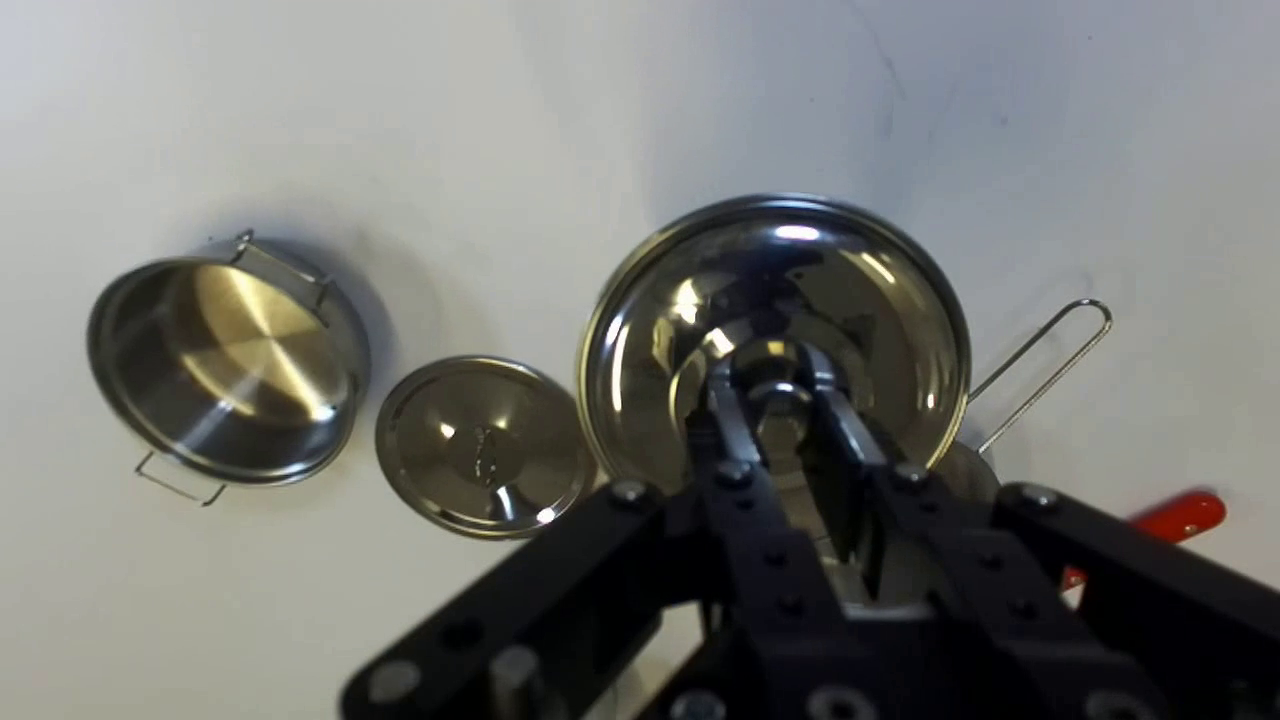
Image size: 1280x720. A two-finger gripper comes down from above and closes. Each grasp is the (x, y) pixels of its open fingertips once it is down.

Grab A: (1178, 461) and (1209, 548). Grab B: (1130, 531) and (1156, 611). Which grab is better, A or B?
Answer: A

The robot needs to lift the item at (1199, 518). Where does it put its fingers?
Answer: [[1169, 479], [1206, 536]]

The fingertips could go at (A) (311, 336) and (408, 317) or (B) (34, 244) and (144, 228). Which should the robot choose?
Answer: A

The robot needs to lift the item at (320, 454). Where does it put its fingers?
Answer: [[308, 400], [366, 459]]

